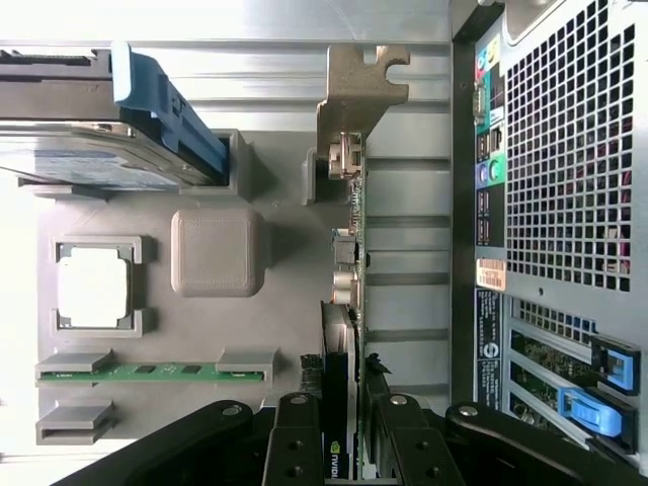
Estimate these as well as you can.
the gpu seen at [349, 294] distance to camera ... 15.2cm
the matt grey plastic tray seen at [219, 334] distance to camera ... 27.0cm
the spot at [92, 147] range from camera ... 13.8cm
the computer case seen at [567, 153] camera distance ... 17.0cm
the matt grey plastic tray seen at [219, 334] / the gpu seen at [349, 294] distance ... 14.9cm
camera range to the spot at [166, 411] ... 26.9cm
